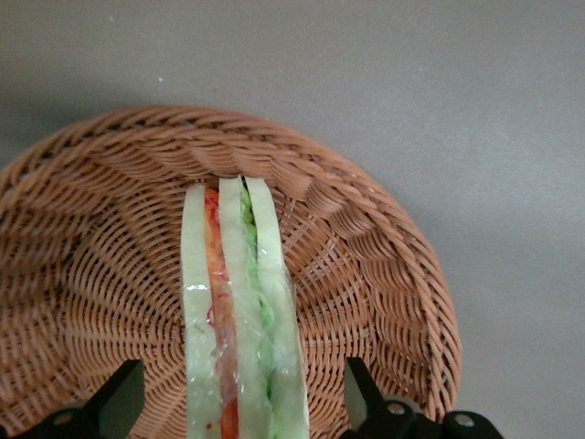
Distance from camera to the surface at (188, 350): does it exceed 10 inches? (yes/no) No.
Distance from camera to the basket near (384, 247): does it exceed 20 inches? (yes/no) No.
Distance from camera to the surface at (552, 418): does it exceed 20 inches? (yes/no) No.
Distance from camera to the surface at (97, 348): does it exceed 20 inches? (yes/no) No.
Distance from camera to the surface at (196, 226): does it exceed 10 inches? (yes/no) No.
